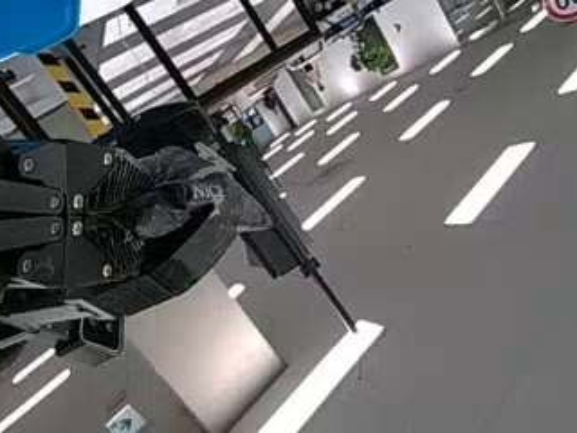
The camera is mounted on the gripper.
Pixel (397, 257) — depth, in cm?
332.9 centimeters.
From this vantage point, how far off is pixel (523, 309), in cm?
215.7 centimeters.
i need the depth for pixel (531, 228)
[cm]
268.8 centimeters.
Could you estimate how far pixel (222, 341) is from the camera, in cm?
268.4 centimeters.
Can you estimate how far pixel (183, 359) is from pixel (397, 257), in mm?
1894 millimeters.
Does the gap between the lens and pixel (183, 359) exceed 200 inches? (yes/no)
No.
